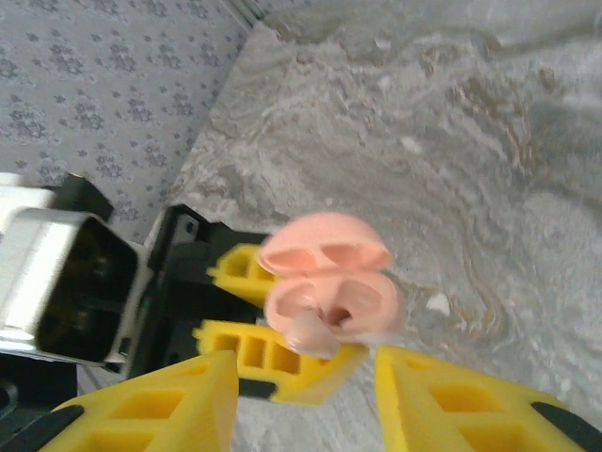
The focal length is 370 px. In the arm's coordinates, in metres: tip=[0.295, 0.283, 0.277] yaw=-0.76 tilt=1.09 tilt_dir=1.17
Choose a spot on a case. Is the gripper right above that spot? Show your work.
Case: pixel (362, 299)
Going straight down, the gripper lands at: (496, 415)
Gap right in the image ≈ 0.005 m, ignoring height (the point only appears left of the landing spot because of the viewpoint)
Gap up in the image ≈ 0.024 m
Image right, in the arm's axes = (cos(yaw), sin(yaw)) = (cos(-0.76), sin(-0.76)) = (0.725, -0.689)
Image up, in the arm's axes = (-sin(yaw), cos(yaw)) = (0.689, 0.725)
Move = gap right * image right + gap up * image up = 0.005 * (0.725, -0.689) + 0.024 * (0.689, 0.725) = (0.020, 0.014) m
Goal = tip + move = (0.295, 0.283) + (0.020, 0.014) = (0.315, 0.297) m
Length of the move = sqrt(0.020^2 + 0.014^2) = 0.024 m
Lined up (within 0.02 m)? 0.024 >= 0.02, so no
